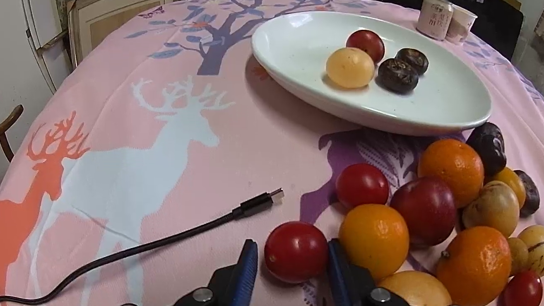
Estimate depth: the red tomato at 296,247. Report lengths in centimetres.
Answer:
10.7cm
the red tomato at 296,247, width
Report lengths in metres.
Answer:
0.028m
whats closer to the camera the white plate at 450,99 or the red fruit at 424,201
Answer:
The red fruit
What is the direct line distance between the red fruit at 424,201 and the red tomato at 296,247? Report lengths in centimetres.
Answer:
6.8cm
